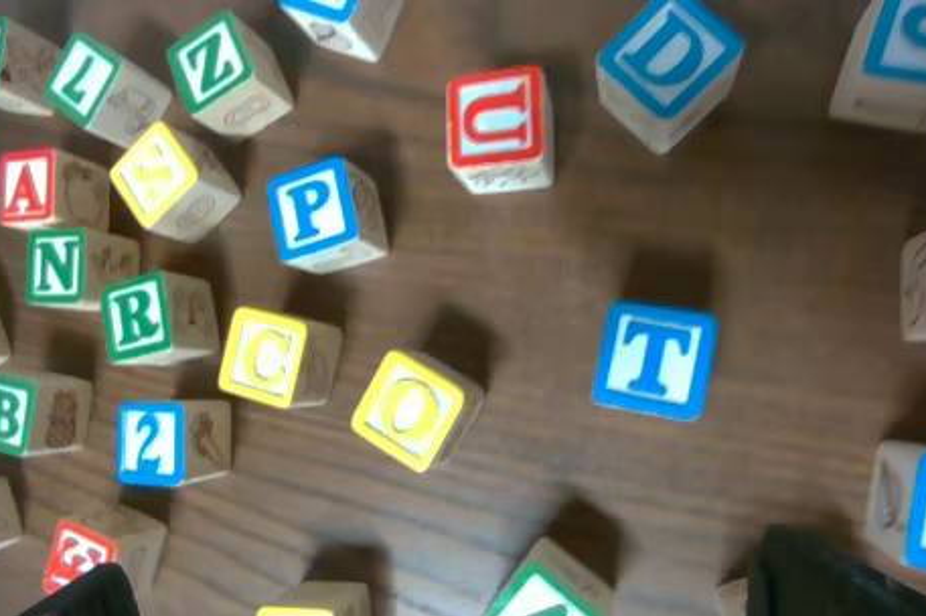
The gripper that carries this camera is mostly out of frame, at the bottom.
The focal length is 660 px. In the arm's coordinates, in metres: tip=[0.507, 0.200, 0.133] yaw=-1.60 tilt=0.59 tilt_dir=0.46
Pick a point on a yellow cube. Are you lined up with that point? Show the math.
Yellow cube: at (422, 402)
Where the gripper would land: (544, 496)
Error right in the image ≈ -0.035 m
Error up in the image ≈ 0.031 m
Image right, in the arm's axes = (cos(yaw), sin(yaw)) = (cos(-1.60), sin(-1.60)) = (-0.029, -1.000)
Image up, in the arm's axes = (-sin(yaw), cos(yaw)) = (1.000, -0.029)
Move = error right × image right + error up × image up = -0.035 × (-0.029, -1.000) + 0.031 × (1.000, -0.029) = (0.032, 0.034) m
New position = tip + move = (0.507, 0.200) + (0.032, 0.034) = (0.539, 0.234) m
Distance to move = √(0.032² + 0.034²) = 0.047 m
Lined up (within 0.02 m)? 0.047 ≥ 0.02, so no
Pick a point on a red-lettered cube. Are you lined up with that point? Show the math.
Red-lettered cube: at (499, 100)
Where the gripper would land: (544, 496)
Error right in the image ≈ -0.009 m
Error up in the image ≈ 0.125 m
Image right, in the arm's axes = (cos(yaw), sin(yaw)) = (cos(-1.60), sin(-1.60)) = (-0.029, -1.000)
Image up, in the arm's axes = (-sin(yaw), cos(yaw)) = (1.000, -0.029)
Move = error right × image right + error up × image up = -0.009 × (-0.029, -1.000) + 0.125 × (1.000, -0.029) = (0.125, 0.005) m
New position = tip + move = (0.507, 0.200) + (0.125, 0.005) = (0.632, 0.205) m
Distance to move = √(0.125² + 0.005²) = 0.125 m
Lined up (within 0.02 m)? 0.125 ≥ 0.02, so no
